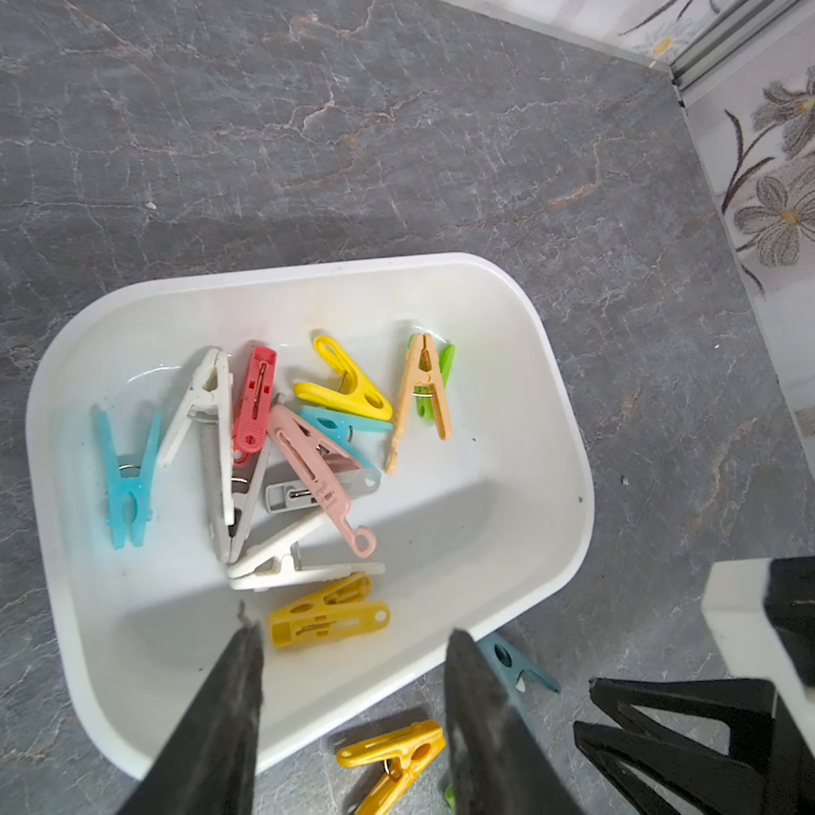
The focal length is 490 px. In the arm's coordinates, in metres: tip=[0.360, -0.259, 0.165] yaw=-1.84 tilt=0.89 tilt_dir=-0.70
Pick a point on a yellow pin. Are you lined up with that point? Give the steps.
Yellow pin: pixel (330, 621)
Where the gripper would land if lowered vertically: (198, 590)
Gap right in the image ≈ 0.057 m
Gap up in the image ≈ -0.013 m
Image right, in the arm's axes = (cos(yaw), sin(yaw)) = (cos(-1.84), sin(-1.84)) = (-0.266, -0.964)
Image up, in the arm's axes = (-sin(yaw), cos(yaw)) = (0.964, -0.266)
Move = gap right × image right + gap up × image up = 0.057 × (-0.266, -0.964) + (-0.013) × (0.964, -0.266) = (-0.028, -0.051) m
Goal = tip + move = (0.360, -0.259) + (-0.028, -0.051) = (0.332, -0.310) m
Distance to move = √((-0.028)² + (-0.051)²) = 0.058 m
Lined up (within 0.02 m)? 0.058 ≥ 0.02, so no
